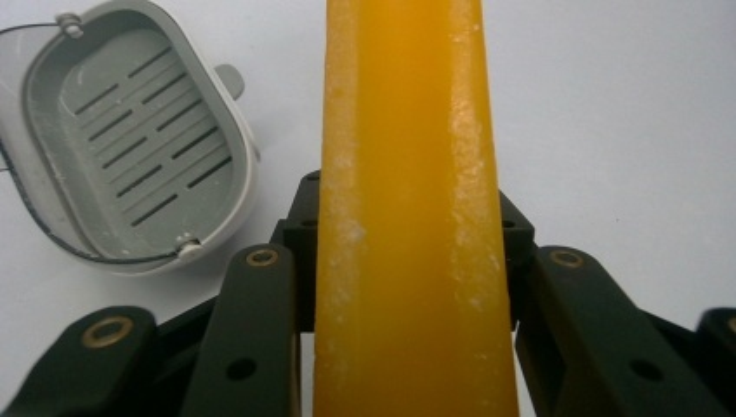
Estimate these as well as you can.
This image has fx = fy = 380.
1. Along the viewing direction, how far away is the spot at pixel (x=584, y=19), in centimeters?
26.1cm.
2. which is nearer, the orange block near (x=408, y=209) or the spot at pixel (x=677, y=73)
The orange block near (x=408, y=209).
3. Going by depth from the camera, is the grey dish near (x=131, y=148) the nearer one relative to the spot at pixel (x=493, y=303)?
No.
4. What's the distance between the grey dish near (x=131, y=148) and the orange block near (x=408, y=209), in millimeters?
160mm.
